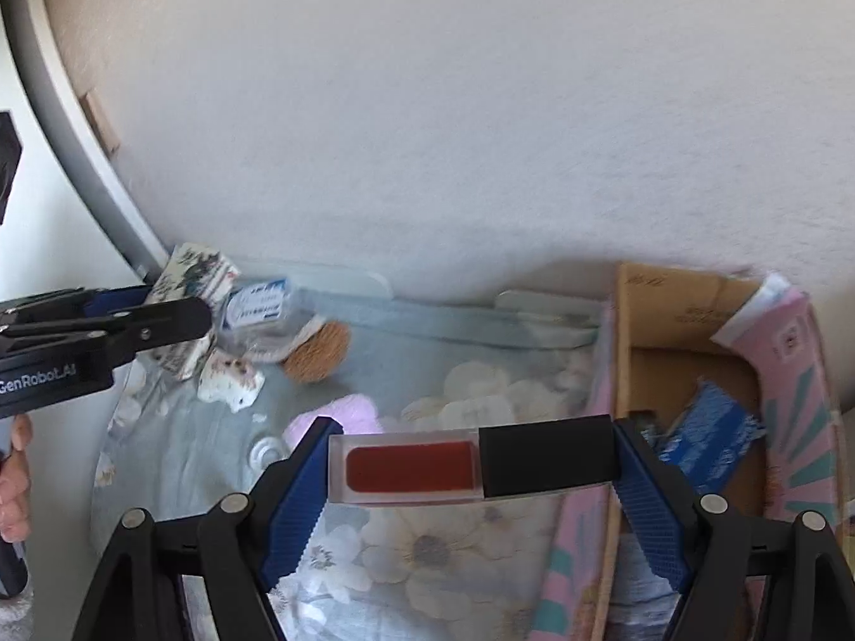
If I'm looking through this camera, how far away is the floral cloth at pixel x=446, y=545?
A: 597mm
B: 388mm
C: 252mm
Answer: C: 252mm
What depth would a depth sensor at the camera report for the brown puff at pixel x=319, y=350?
A: 219mm
B: 313mm
Answer: B: 313mm
Not the length, the width: how wide is the brown puff at pixel x=319, y=350?
A: 21mm
B: 13mm
C: 35mm
Answer: C: 35mm
Which of the open pink cardboard box at pixel x=793, y=394 and the lip gloss tube at pixel x=471, y=463 is at the front, depth-wise?
A: the open pink cardboard box
B: the lip gloss tube
Answer: B: the lip gloss tube
